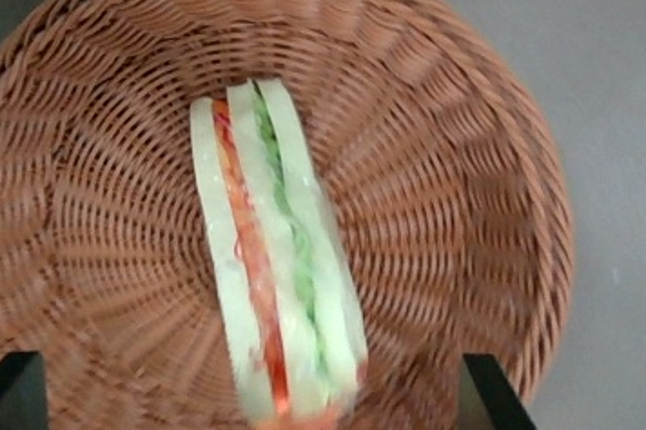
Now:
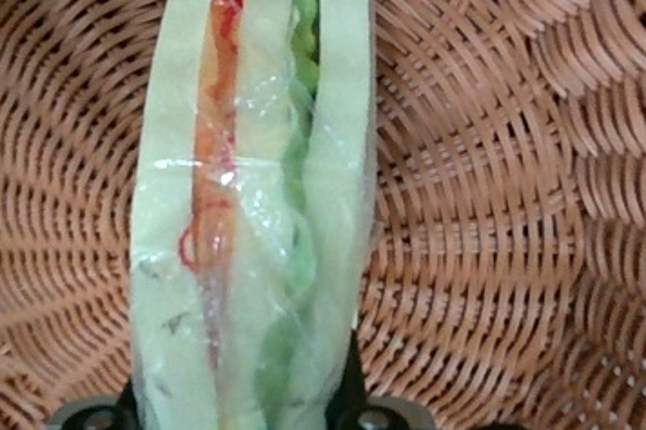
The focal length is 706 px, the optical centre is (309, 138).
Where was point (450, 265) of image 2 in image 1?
[390, 202]
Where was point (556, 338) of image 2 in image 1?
[466, 221]
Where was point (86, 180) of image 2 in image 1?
[158, 239]
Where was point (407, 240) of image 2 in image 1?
[360, 198]
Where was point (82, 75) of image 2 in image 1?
[135, 175]
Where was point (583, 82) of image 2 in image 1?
[416, 73]
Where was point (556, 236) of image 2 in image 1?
[441, 162]
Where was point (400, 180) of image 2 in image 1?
[343, 165]
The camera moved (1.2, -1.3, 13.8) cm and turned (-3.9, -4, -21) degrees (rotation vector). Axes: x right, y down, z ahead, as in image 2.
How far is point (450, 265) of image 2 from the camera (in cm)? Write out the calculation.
Match in image 1: (390, 202)
Lens distortion: small
Corrected for the turn = (390, 202) rotated by (3.9, 4, 21) degrees = (419, 189)
Shift in y = 189 − 265 = -76 px
Pixels from centre = 189 − 138 = 51 px
Depth = (focal length × move down − pixels from centre × move ahead) ÷ shift = (706 × (-1.3) − 51 × 13.8) ÷ (-76) = (-917.8 − 703.8) ÷ (-76) = -1621.6 ÷ (-76) = 21.3 cm
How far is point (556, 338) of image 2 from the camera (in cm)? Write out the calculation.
Match in image 1: (466, 221)
Lens distortion: small
Corrected for the turn = (466, 221) rotated by (3.9, 4, 21) degrees = (484, 235)
Shift in y = 235 − 338 = -103 px
Pixels from centre = 235 − 138 = 97 px
Depth = (focal length × move down − pixels from centre × move ahead) ÷ shift = (706 × (-1.3) − 97 × 13.8) ÷ (-103) = (-917.8 − 1338.6) ÷ (-103) = -2256.4 ÷ (-103) = 21.9 cm
